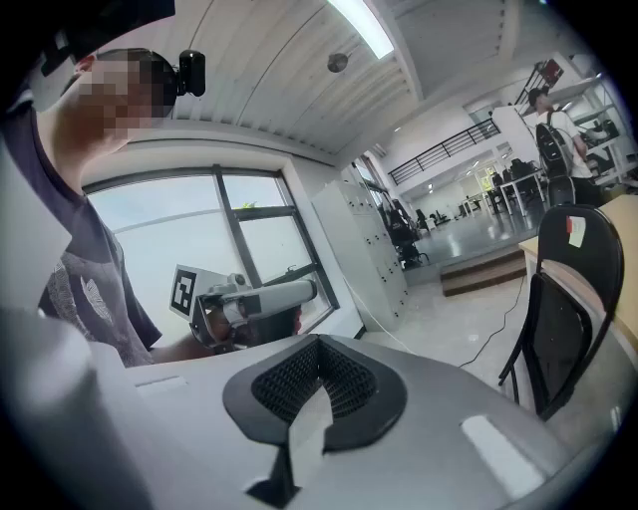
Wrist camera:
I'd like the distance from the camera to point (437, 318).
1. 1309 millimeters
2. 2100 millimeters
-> 1
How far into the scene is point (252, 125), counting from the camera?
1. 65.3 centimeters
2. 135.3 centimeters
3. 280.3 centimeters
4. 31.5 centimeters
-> 2
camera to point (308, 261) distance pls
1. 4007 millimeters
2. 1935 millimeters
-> 2
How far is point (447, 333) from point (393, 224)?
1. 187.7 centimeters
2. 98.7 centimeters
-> 1
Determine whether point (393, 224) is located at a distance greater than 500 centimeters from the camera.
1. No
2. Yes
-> 1
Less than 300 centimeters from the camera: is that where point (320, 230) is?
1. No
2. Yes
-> 2
